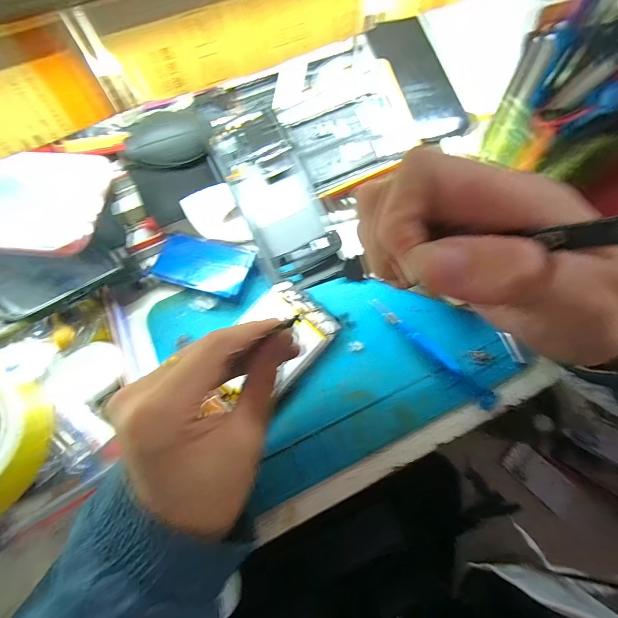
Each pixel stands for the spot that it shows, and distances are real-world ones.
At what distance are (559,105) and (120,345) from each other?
0.38 meters

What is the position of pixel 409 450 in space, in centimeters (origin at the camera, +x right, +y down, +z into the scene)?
(7.7, 10.8, 23.4)

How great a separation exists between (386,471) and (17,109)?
311 millimetres

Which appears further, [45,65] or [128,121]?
[128,121]

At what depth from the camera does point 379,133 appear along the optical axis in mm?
295

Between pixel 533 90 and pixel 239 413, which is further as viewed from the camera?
pixel 533 90

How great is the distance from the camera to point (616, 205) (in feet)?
0.88

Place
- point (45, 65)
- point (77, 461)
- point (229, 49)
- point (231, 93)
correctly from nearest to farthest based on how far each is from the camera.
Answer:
1. point (45, 65)
2. point (229, 49)
3. point (77, 461)
4. point (231, 93)

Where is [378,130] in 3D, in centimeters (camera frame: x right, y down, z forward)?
(6.7, -17.2, 29.5)

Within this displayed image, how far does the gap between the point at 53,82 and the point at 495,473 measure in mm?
1505

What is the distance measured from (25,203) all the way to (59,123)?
113 millimetres

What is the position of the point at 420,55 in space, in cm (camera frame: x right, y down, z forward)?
(11.6, -26.4, 31.8)

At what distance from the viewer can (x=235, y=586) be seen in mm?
180

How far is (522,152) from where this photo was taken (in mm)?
238

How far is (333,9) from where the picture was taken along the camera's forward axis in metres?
0.18

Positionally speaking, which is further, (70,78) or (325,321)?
(325,321)

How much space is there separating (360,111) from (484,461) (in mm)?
1352

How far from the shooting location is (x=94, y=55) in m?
0.15

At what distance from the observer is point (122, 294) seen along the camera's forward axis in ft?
0.91

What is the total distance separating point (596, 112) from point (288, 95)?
250mm

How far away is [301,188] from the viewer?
0.29 m

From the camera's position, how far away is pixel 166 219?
297mm

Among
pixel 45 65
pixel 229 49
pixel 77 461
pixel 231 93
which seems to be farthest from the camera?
pixel 231 93
